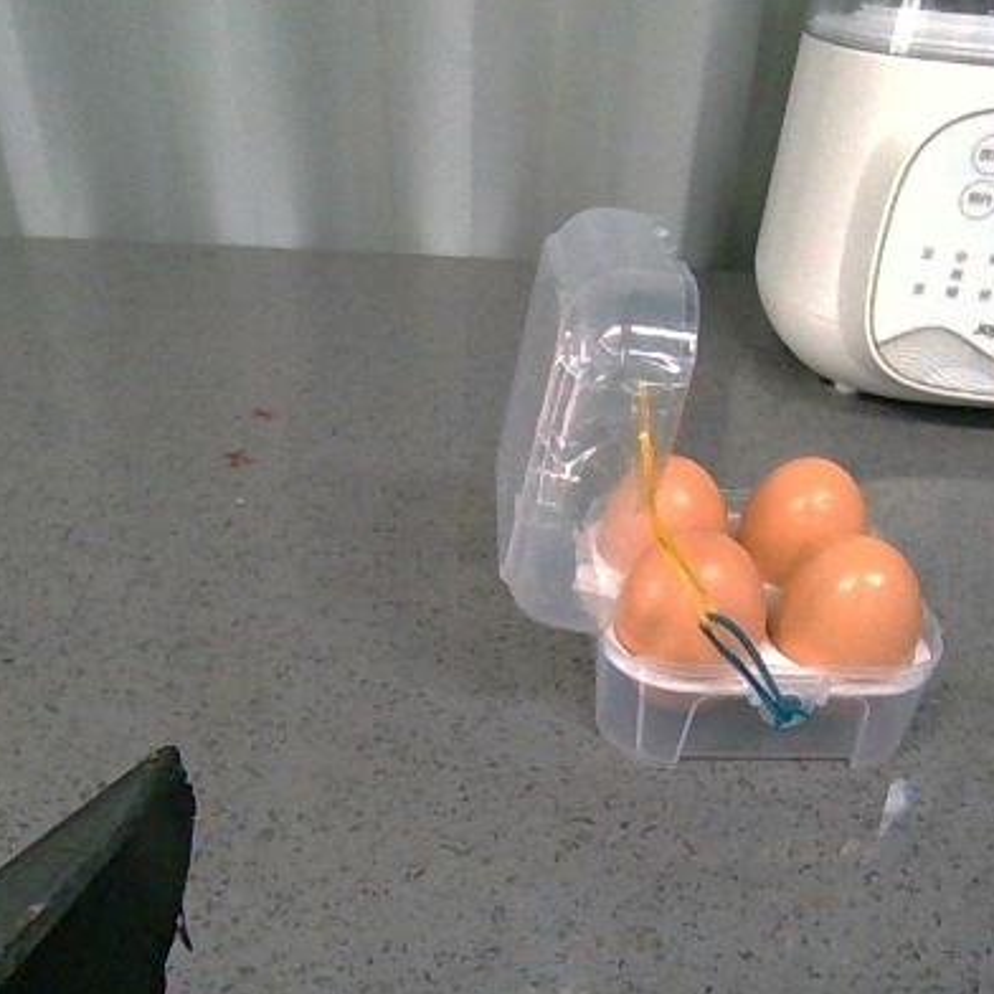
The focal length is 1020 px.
1. The egg at (850, 607) on the left side of the tool? Answer in JSON.
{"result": false}
2. What distance separates the egg at (850, 607) from the camera, in centimetres? Answer in JSON.
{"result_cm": 27.5}
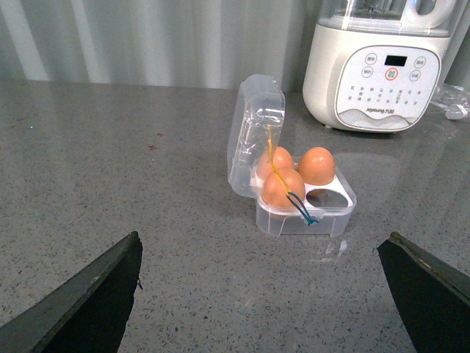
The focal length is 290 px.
3. The top egg at (317, 167) on the left side of the tool? Answer in JSON.
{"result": false}
4. What distance separates the top egg at (317, 167) from the camera, in centimetres? Answer in JSON.
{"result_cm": 31.1}
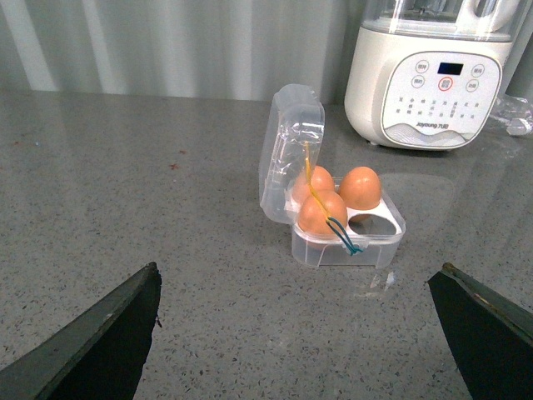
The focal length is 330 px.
5. The top egg at (360, 189) on the left side of the tool? Answer in JSON.
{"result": false}
6. What distance separates the top egg at (360, 189) from the camera, in centimetres? Answer in JSON.
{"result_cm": 31.1}
